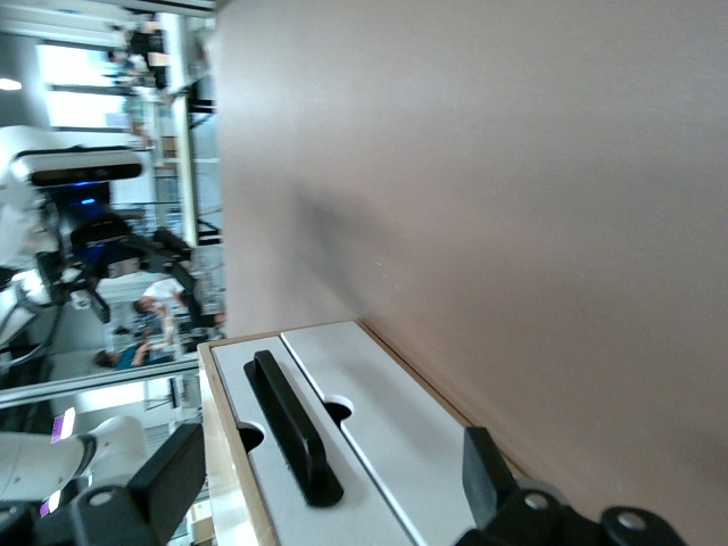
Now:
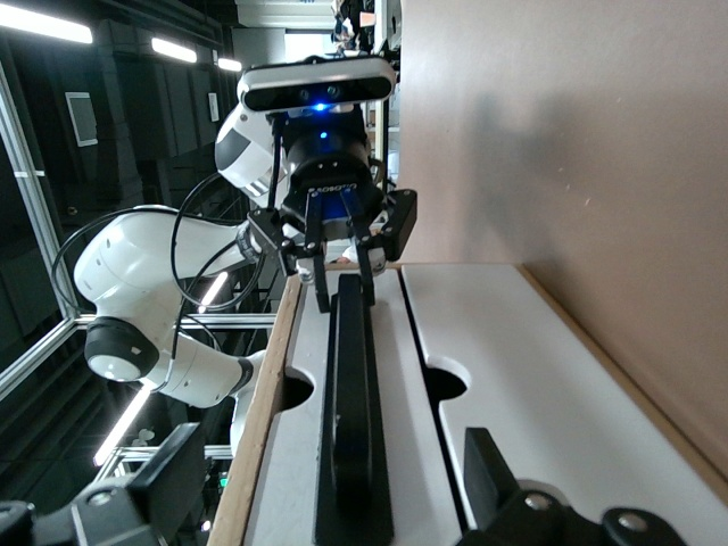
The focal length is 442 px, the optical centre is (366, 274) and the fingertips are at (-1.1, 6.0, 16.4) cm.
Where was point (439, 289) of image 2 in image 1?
[312, 346]
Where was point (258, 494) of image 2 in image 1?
[264, 494]
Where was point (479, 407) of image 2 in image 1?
[366, 423]
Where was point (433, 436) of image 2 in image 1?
[344, 442]
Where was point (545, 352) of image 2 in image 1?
[389, 381]
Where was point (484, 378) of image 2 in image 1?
[361, 404]
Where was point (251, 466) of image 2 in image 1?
[252, 483]
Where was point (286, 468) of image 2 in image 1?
[271, 478]
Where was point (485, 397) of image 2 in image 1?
[367, 416]
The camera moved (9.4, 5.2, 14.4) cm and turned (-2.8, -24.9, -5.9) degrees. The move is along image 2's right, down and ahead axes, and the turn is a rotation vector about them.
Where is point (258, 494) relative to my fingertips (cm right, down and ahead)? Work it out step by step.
Match in image 1: (264, 494)
Lens distortion: small
Without the rotation = (264, 494) rotated by (2.8, 24.9, 5.9) degrees = (439, 463)
Parallax in x = 439 - 258 = 181 px
Pixels from centre = 439 - 366 = 73 px
Depth = (focal length · move right - pixels from centre · move ahead) / parallax = (442 · 9.4 - 73 · 14.4) / 181 = (4154.8 - 1051.2) / 181 = 3103.6 / 181 = 17.1 cm
Right of the camera = (x - centre x) · depth / focal length = (258 - 366) · 17.1 / 442 = -4.2 cm
Down from the camera = (y - centre y) · depth / focal length = (494 - 274) · 17.1 / 442 = 8.5 cm
Offset = (right, down, depth) - fingertips = (-4.2, 8.5, 17.1) - (-1.1, 6.0, 16.4) = (-3.1, 2.5, 0.7) cm
Is that point where the fingertips would close? no
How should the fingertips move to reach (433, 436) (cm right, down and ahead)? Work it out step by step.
Match in image 1: (344, 442)
Lens distortion: small
Without the rotation = (344, 442) rotated by (2.8, 24.9, 5.9) degrees = (525, 435)
Parallax in x = 525 - 433 = 92 px
Pixels from centre = 525 - 366 = 159 px
Depth = (focal length · move right - pixels from centre · move ahead) / parallax = (442 · 9.4 - 159 · 14.4) / 92 = (4154.8 - 2289.6) / 92 = 1865.2 / 92 = 20.3 cm
Right of the camera = (x - centre x) · depth / focal length = (433 - 366) · 20.3 / 442 = 3.1 cm
Down from the camera = (y - centre y) · depth / focal length = (436 - 274) · 20.3 / 442 = 7.4 cm
Offset = (right, down, depth) - fingertips = (3.1, 7.4, 20.3) - (-1.1, 6.0, 16.4) = (4.2, 1.4, 3.9) cm
Is that point where the fingertips would close? no
